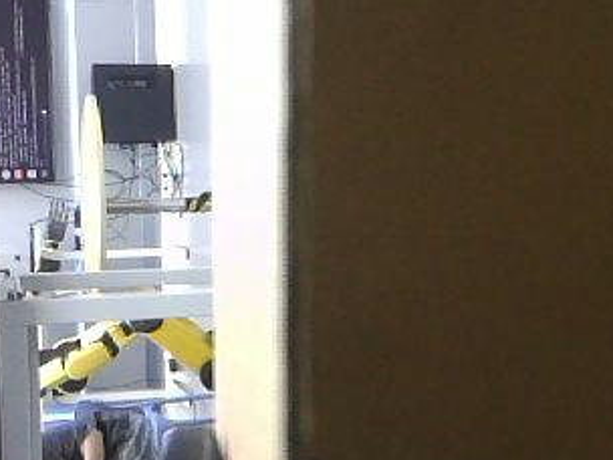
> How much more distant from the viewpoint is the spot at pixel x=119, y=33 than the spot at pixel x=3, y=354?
3.10 m.
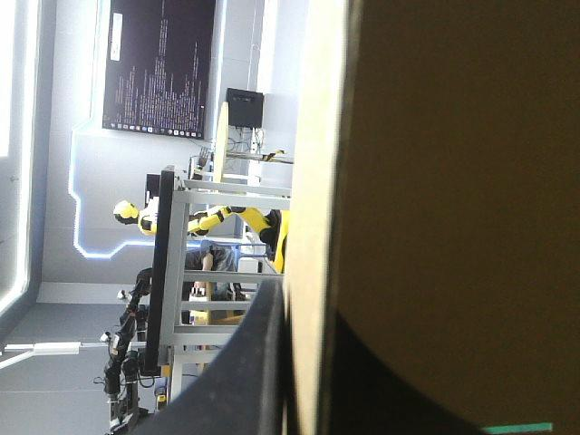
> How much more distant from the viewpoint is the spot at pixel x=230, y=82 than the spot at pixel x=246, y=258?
1.01 m.
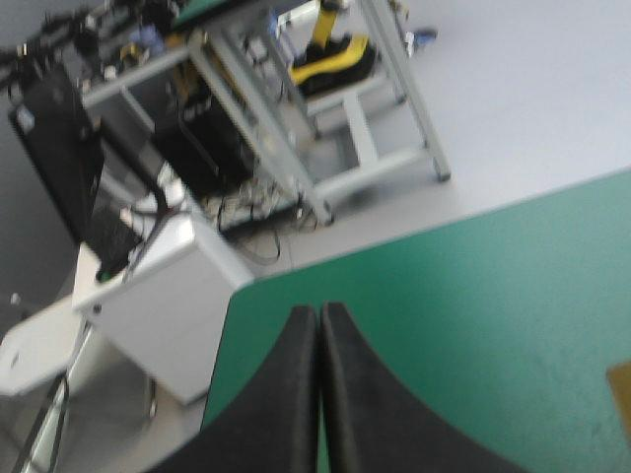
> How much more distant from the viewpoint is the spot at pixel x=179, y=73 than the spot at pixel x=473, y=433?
1.63 m.
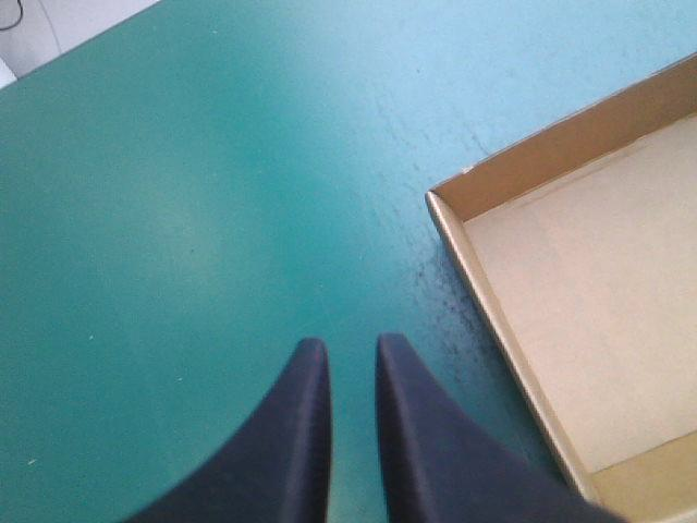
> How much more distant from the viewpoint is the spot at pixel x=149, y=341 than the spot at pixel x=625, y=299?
0.07 m.
